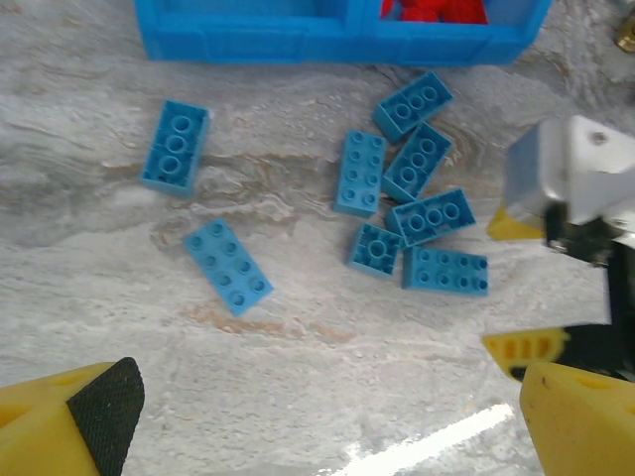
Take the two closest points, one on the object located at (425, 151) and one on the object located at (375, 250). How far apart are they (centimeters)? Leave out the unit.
2.8
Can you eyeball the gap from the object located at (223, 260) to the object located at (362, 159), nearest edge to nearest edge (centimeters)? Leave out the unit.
7.2
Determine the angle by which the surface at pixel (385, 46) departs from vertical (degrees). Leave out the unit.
7
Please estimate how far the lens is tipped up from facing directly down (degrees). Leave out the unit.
17
